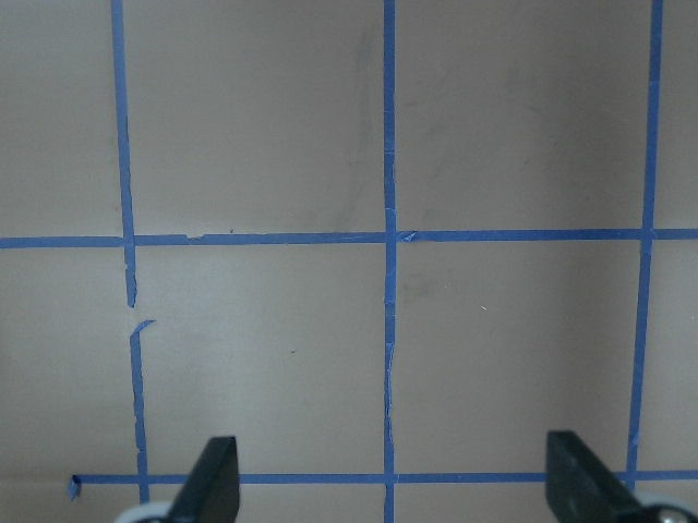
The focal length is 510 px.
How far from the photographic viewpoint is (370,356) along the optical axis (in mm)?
481

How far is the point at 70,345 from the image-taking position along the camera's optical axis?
1.587ft

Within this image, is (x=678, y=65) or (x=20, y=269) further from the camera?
(x=20, y=269)

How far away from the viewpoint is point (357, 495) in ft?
1.634

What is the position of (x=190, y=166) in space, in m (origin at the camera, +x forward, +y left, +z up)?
(0.463, 0.147, 0.089)

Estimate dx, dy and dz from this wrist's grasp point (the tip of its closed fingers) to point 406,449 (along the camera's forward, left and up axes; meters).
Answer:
(0.331, -0.042, -0.123)

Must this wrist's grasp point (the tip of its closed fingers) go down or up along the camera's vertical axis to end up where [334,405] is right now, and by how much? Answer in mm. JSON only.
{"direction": "down", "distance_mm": 80}

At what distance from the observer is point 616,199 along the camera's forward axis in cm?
46.2

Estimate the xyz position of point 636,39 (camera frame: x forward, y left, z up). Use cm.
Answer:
(44.4, -25.2, 19.8)

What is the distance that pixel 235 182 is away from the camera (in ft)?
1.524

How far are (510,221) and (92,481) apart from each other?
47.8 cm

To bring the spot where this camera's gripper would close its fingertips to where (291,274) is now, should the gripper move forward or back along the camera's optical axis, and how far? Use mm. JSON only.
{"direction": "forward", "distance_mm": 313}

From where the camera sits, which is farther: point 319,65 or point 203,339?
point 203,339

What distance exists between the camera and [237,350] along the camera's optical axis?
0.482 m

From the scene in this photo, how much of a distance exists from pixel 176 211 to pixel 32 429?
261 mm

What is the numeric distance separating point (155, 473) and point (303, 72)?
1.344ft

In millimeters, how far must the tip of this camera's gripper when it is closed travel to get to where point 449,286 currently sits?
325

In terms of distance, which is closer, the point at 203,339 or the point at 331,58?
the point at 331,58

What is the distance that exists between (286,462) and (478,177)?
1.078ft

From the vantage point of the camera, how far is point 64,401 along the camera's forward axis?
0.490 m

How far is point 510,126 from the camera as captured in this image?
0.455 metres

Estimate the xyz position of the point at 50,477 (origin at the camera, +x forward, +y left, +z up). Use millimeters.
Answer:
(499, 297, -213)

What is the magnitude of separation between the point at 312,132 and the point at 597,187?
26.4cm

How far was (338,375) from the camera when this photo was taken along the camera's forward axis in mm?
484

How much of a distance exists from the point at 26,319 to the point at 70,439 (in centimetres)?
12.5
